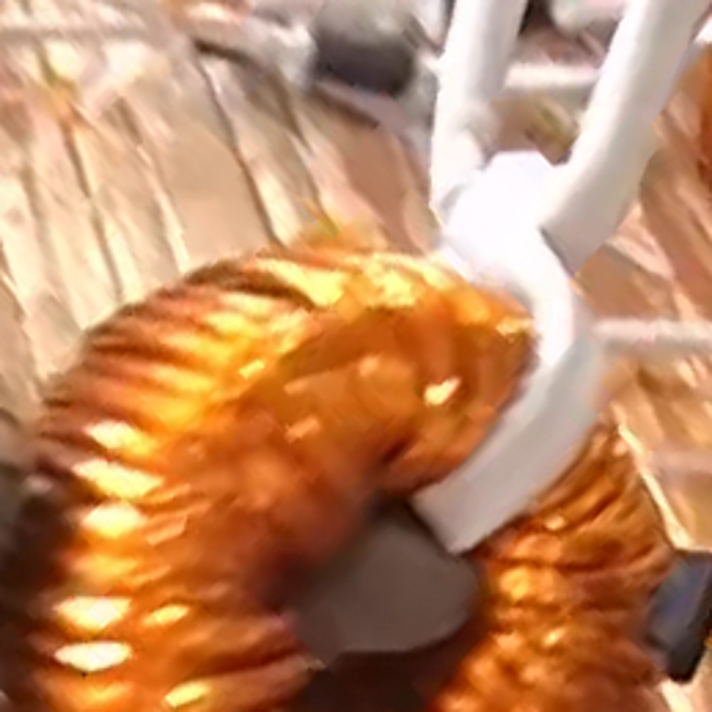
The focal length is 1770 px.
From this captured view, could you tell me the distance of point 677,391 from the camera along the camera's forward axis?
457mm

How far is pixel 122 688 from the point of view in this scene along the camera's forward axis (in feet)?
0.594

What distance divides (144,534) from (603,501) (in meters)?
0.061

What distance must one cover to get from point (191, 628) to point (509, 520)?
1.67 inches

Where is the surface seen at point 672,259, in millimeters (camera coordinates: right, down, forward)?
(87, -26, 494)

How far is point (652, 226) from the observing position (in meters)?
0.501

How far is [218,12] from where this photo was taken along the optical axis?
0.506 m

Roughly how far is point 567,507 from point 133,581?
0.057m

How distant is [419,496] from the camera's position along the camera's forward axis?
0.657 ft

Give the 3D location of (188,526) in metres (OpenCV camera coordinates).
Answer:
(-0.017, 0.018, 0.182)

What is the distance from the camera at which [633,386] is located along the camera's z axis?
1.521 feet

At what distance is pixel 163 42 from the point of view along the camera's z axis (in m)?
0.511

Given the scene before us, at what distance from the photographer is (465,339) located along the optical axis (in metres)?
0.200

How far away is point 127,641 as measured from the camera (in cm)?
18.1

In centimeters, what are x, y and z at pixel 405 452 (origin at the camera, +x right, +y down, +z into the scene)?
(0.5, 1.1, 19.6)
